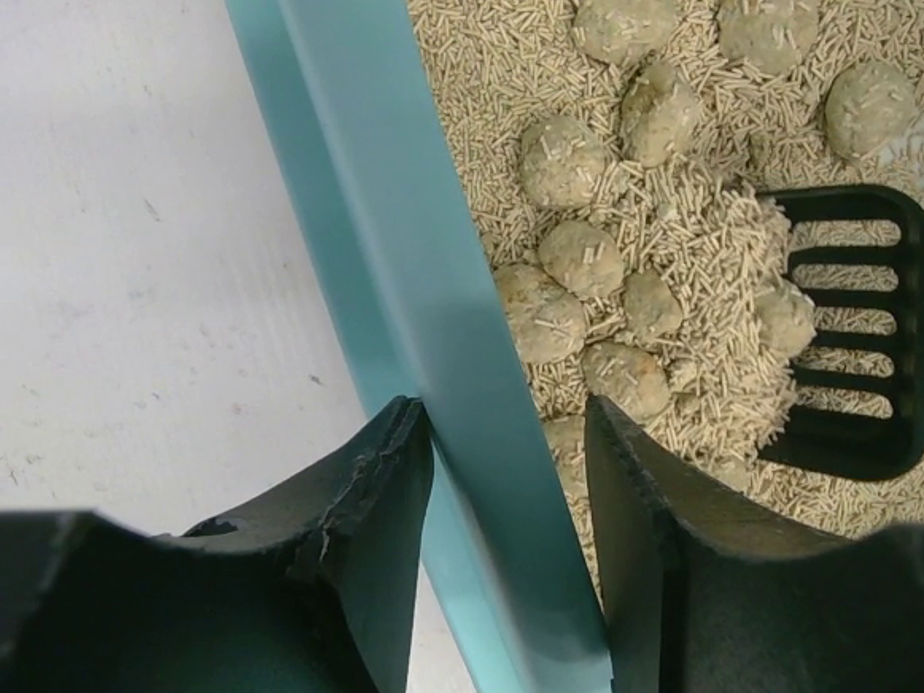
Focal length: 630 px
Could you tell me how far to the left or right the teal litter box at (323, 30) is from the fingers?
Around 2.8 cm to the left.

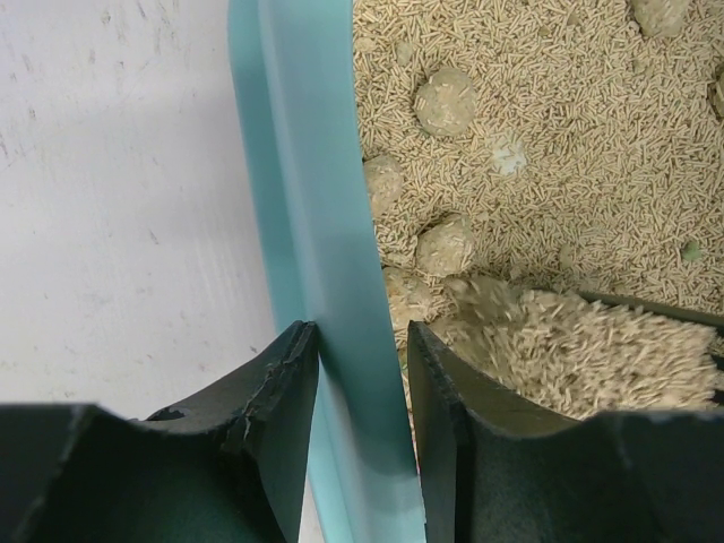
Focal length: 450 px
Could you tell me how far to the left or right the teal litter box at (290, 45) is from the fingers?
Around 1.7 cm to the left.

